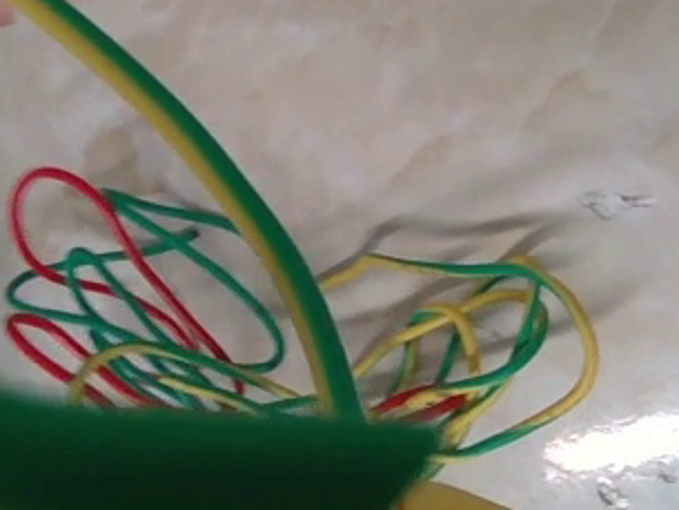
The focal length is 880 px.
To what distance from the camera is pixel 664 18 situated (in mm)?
175

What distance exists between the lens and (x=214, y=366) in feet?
0.900

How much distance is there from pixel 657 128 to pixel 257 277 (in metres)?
0.126

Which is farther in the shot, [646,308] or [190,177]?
[190,177]

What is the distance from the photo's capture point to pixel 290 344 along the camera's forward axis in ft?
0.866

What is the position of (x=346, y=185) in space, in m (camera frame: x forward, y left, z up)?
(0.233, -0.002, 0.019)

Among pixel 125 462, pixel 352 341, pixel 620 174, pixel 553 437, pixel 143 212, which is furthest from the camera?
pixel 143 212

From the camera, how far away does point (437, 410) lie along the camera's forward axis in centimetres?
23.6

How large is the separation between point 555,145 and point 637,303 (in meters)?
0.041

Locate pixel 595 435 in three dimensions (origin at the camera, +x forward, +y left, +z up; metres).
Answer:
(0.218, -0.064, -0.045)

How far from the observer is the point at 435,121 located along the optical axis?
0.212 metres

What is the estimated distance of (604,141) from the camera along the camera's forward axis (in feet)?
0.627

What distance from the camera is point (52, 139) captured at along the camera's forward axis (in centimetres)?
29.0

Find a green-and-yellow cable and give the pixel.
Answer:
(188, 130)

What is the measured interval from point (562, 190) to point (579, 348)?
0.040 metres

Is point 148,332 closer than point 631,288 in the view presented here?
No

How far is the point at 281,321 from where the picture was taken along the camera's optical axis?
0.262 metres

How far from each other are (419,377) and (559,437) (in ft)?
0.132
